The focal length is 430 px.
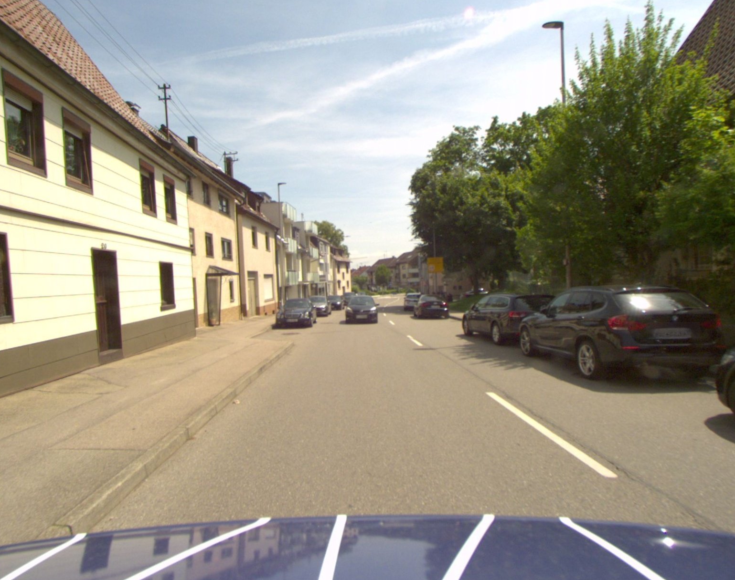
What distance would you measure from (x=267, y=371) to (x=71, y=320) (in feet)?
12.3

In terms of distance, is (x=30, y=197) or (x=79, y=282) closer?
(x=30, y=197)

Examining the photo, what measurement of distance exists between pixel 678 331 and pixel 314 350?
8.97 metres

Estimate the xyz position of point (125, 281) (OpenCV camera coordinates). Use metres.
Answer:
(-5.36, -0.19, 9.29)

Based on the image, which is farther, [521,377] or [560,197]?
[560,197]

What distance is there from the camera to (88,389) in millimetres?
6806

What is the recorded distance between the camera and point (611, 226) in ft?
37.0

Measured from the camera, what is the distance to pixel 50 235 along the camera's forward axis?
267 inches

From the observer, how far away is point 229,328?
19.2 m

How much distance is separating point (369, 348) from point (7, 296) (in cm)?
916

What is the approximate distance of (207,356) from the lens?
423 inches

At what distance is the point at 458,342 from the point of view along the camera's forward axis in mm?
14496

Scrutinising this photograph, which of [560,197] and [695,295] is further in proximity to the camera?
[560,197]

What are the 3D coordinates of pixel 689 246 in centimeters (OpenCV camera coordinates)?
(613, -83, 874)

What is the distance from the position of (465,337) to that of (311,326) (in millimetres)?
7915

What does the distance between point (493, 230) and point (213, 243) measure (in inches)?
782

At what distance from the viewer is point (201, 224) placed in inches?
719

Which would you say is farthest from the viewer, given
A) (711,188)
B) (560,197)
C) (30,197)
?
(560,197)

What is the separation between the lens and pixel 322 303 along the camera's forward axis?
98.0ft

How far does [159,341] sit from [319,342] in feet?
18.1

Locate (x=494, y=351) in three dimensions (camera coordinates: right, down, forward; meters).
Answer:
(3.45, 1.71, 12.23)

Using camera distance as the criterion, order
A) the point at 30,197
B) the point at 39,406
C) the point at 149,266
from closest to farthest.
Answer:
1. the point at 39,406
2. the point at 30,197
3. the point at 149,266

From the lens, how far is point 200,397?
6.60 metres
